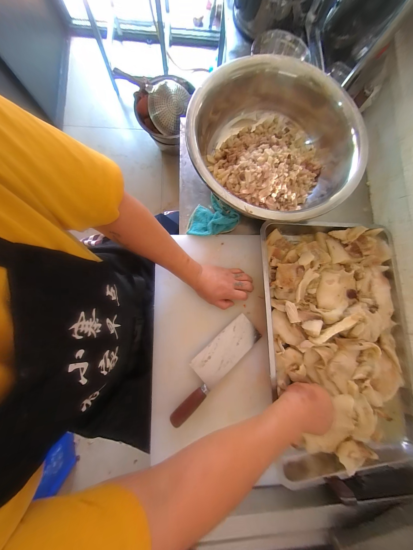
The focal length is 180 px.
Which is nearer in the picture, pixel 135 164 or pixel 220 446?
pixel 220 446

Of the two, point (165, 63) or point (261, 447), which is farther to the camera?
point (165, 63)

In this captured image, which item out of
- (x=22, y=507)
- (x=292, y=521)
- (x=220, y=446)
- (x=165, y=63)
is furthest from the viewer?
(x=165, y=63)

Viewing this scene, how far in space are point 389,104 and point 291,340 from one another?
0.723 metres

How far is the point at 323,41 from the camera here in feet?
2.662

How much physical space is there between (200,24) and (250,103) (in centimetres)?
171.3

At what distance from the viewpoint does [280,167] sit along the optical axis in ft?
1.542

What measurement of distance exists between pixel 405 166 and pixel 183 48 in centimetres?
197.6

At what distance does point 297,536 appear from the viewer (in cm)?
36.3

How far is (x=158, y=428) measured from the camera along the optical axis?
399 mm

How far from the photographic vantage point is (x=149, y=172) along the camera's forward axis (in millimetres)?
1467

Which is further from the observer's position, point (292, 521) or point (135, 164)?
point (135, 164)

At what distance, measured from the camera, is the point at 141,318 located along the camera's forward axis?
1.417 ft

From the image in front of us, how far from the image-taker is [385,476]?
0.456 meters

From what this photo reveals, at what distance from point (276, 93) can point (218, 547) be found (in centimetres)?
105.8

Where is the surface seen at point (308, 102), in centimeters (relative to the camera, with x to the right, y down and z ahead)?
(28.4, -48.2, 51.7)

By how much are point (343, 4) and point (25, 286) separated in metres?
1.389

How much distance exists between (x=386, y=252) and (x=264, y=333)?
40.6 centimetres

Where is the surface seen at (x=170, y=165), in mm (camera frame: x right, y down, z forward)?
(-274, -833, 1404)

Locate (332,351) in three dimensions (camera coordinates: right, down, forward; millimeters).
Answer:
(294, 178, 431)

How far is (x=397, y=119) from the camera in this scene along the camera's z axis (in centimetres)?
50.6

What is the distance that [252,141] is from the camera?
0.523 meters

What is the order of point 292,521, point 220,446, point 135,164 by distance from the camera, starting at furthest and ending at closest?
point 135,164
point 292,521
point 220,446
